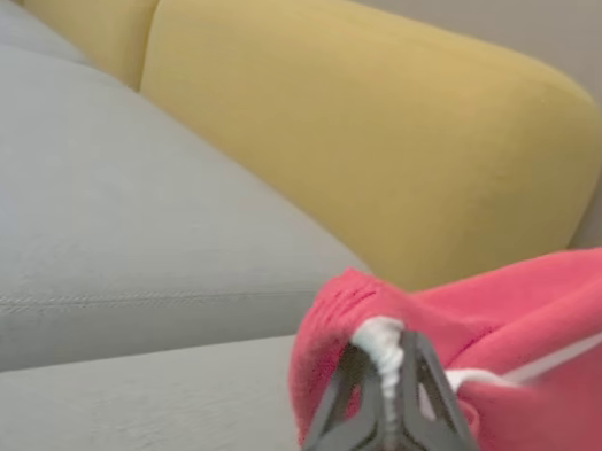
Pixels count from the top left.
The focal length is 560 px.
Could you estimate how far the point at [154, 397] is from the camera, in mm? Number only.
348

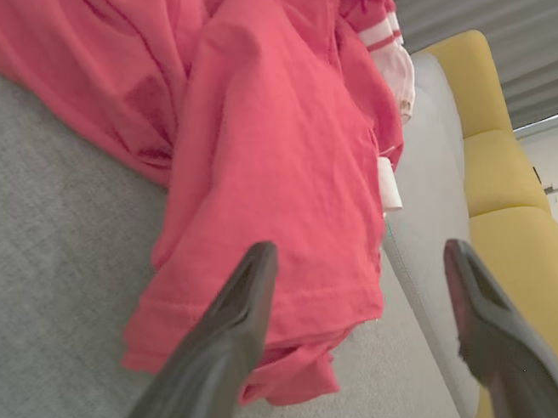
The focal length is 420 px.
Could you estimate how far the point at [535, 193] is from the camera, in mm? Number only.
1616

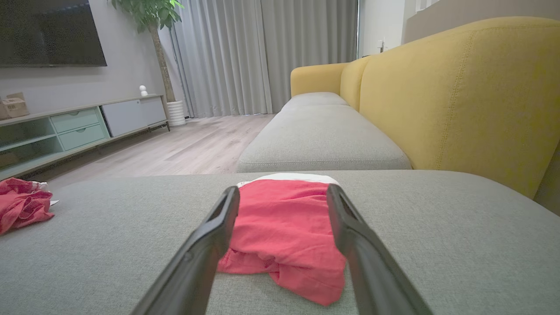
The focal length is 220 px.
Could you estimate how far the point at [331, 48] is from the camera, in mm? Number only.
3224

